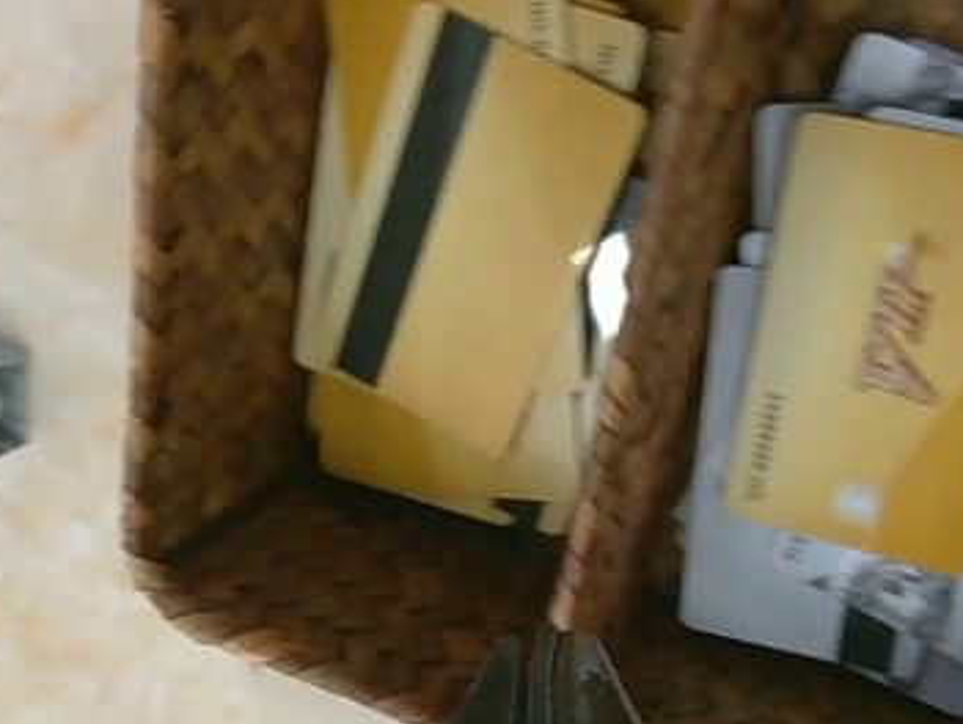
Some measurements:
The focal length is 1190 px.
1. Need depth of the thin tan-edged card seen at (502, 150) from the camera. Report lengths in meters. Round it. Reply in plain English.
The thin tan-edged card seen at (502, 150) appears at a camera distance of 0.25 m.
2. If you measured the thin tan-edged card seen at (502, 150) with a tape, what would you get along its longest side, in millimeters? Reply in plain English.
In the real world, the longest dimension of the thin tan-edged card seen at (502, 150) is about 84 mm.
